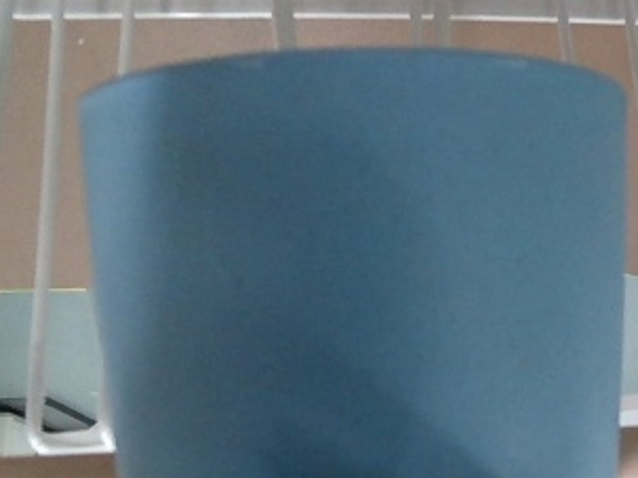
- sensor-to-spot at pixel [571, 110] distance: 91 millimetres.
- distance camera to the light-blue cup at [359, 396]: 90 millimetres.
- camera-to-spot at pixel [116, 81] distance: 97 millimetres.
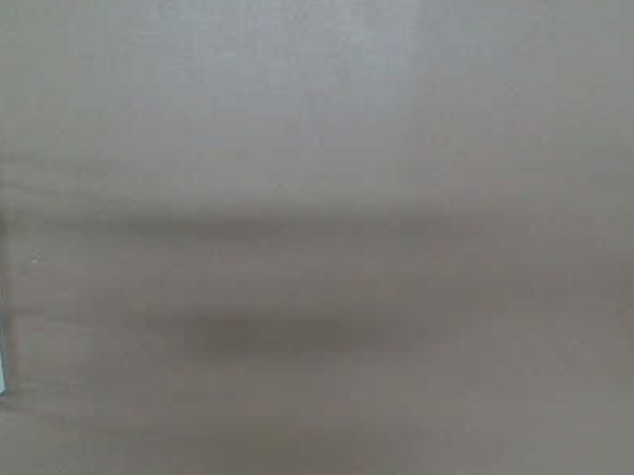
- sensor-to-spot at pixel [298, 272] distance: 537 millimetres.
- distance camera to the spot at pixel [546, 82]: 506 millimetres.
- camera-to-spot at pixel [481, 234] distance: 533 millimetres.
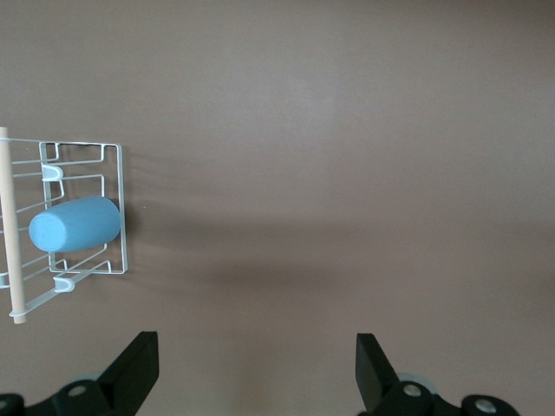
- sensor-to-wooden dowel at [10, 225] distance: 419 millimetres.
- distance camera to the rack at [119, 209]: 587 millimetres.
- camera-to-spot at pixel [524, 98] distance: 552 millimetres.
